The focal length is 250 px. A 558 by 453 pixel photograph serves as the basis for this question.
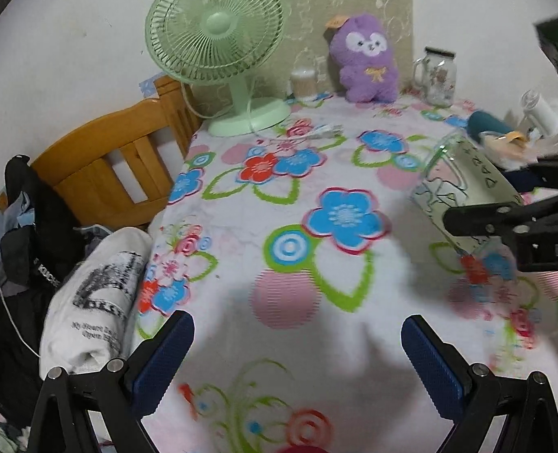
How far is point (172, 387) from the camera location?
0.503 feet

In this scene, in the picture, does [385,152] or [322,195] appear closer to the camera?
[322,195]

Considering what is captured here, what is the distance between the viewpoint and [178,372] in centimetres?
16.2

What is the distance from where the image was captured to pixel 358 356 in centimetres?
15.1

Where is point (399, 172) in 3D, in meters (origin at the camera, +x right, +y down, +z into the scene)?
(0.149, -0.070, 0.282)

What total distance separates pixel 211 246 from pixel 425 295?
0.21 m

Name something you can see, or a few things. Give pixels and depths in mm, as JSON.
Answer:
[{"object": "cup", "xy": [461, 189], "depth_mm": 123}, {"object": "green fan", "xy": [216, 39], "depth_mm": 276}, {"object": "wooden chair", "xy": [107, 161], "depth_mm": 567}]

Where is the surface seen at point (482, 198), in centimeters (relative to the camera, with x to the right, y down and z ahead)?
(12.4, -1.9, 11.6)

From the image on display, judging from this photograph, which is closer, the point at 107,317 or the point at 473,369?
the point at 473,369

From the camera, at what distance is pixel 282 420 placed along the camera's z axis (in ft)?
0.42

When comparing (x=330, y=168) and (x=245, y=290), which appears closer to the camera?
(x=245, y=290)

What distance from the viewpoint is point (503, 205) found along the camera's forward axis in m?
0.09

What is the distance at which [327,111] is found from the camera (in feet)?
1.49

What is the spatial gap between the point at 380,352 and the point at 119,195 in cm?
76.3

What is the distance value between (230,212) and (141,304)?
0.14 meters

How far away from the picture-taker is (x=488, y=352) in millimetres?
121

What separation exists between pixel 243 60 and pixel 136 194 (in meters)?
0.53

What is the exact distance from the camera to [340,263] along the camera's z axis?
209 millimetres
